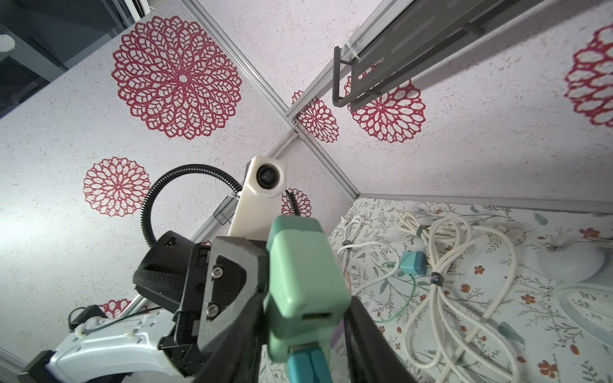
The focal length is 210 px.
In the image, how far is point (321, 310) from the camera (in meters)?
0.076

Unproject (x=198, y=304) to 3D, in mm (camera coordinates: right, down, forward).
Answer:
(-91, 94, 184)

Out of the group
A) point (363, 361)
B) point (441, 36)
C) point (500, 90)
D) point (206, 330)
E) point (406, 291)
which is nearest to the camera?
point (363, 361)

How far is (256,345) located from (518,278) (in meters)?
0.440

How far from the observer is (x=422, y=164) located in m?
0.563

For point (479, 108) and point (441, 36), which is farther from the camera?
point (479, 108)

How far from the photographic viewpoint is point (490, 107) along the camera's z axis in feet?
1.191

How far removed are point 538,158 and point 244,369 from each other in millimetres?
531

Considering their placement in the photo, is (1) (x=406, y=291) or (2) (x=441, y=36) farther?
(1) (x=406, y=291)

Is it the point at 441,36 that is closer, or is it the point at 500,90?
the point at 441,36

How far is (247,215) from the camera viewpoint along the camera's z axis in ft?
0.589

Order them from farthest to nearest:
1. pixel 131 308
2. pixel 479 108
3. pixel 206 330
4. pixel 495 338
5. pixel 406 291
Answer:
pixel 131 308
pixel 406 291
pixel 479 108
pixel 495 338
pixel 206 330

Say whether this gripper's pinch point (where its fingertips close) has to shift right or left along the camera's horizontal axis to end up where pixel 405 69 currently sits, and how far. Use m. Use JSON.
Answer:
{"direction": "right", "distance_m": 0.145}

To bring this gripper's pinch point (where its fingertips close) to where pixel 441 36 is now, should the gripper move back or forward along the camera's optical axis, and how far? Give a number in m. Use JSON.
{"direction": "forward", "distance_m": 0.135}

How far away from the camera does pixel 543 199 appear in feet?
1.297

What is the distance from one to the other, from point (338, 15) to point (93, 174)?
2.539 ft

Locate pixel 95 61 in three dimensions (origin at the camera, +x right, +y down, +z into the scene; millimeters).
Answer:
(-619, -347, 632)

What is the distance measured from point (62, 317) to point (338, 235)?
0.858 meters

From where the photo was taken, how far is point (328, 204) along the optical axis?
91.8 cm

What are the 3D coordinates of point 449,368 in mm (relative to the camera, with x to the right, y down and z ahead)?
(216, 250, 317)

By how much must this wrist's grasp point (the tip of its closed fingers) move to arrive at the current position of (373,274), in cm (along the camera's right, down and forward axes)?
(18.0, 15.8, 46.0)

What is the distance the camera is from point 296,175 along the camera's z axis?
0.866 meters

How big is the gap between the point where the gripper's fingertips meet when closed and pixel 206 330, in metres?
0.075

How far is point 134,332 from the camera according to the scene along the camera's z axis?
10.20 inches

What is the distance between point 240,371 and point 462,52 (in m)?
0.454

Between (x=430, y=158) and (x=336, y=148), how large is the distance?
1.110ft

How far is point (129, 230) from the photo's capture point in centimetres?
66.4
